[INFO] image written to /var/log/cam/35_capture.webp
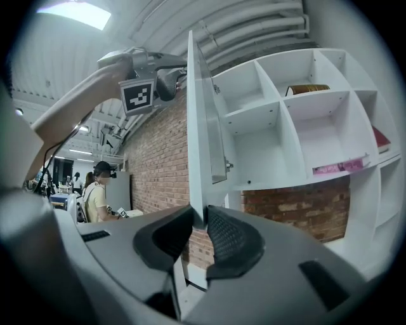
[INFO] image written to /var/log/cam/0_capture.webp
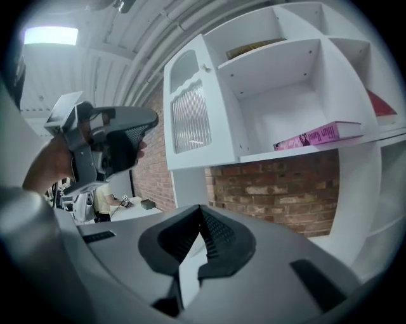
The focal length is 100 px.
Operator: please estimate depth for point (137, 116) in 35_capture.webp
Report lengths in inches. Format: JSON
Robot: {"result_in": 59.5}
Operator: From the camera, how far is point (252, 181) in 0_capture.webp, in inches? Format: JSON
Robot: {"result_in": 19.2}
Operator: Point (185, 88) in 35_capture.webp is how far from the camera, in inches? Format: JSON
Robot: {"result_in": 44.8}
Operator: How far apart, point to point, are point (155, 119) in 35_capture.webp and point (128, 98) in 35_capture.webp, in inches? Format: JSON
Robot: {"result_in": 64.3}
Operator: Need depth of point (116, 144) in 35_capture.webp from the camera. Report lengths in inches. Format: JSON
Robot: {"result_in": 97.1}
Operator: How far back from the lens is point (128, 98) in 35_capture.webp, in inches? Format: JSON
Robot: {"result_in": 4.4}
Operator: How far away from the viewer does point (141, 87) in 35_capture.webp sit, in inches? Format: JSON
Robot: {"result_in": 4.3}
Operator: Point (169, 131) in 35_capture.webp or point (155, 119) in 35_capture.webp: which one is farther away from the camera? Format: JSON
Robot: {"result": "point (155, 119) in 35_capture.webp"}
